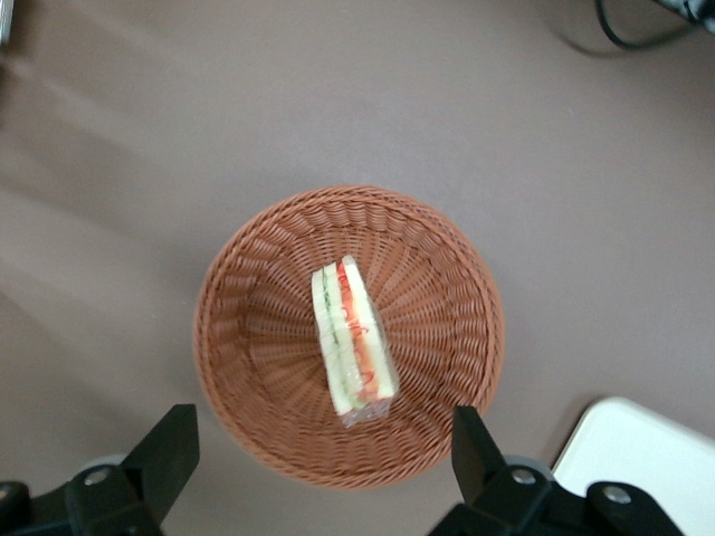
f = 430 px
camera distance: the sandwich less than the spot at (334,183)? True or false? Answer "none" if you can't see it.
true
How far is the spot at (276,457) to the round reddish-brown basket at (247,335)? Tell me briefly. Answer "none" if you can't see it.
Roughly 12.4 centimeters in a straight line.
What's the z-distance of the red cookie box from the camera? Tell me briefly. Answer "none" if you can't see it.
none
